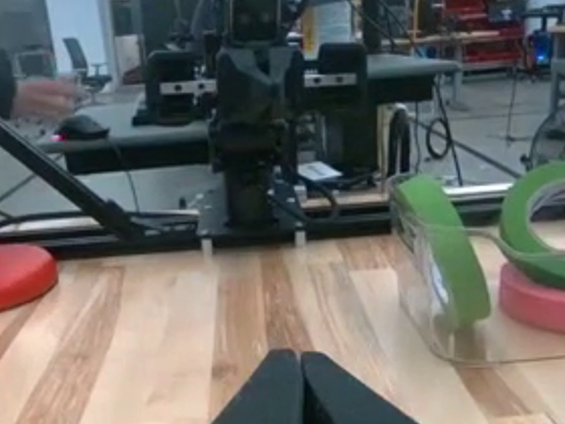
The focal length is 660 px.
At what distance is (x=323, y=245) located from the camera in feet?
2.443

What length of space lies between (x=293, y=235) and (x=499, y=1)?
4.259 m

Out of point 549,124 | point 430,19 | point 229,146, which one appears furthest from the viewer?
point 430,19

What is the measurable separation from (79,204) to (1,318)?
18.0 centimetres

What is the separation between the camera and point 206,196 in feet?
2.829

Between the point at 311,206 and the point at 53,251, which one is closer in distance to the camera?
the point at 53,251

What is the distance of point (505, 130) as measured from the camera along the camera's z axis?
4045 millimetres

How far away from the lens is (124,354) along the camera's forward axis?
1.704 ft

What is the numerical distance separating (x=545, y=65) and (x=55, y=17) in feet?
10.424

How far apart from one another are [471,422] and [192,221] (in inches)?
18.97

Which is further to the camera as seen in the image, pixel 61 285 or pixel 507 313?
pixel 61 285

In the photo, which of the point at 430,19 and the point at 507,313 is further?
the point at 430,19

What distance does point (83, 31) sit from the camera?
13.573ft

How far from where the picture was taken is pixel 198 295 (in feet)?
2.064

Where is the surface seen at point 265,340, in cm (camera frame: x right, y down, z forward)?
(-1.5, 10.5, 53.0)

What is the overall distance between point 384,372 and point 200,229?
35.1cm

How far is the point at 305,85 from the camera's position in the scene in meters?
0.600

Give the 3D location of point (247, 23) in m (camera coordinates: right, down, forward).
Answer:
(-0.032, -0.164, 0.588)

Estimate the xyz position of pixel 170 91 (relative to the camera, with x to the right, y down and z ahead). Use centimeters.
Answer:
(-9.8, -10.3, 57.5)

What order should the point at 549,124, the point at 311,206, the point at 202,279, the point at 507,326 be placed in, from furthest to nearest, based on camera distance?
the point at 549,124 → the point at 311,206 → the point at 202,279 → the point at 507,326

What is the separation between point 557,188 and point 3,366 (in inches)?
18.97

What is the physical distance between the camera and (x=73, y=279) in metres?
0.692

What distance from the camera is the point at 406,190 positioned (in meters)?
0.497
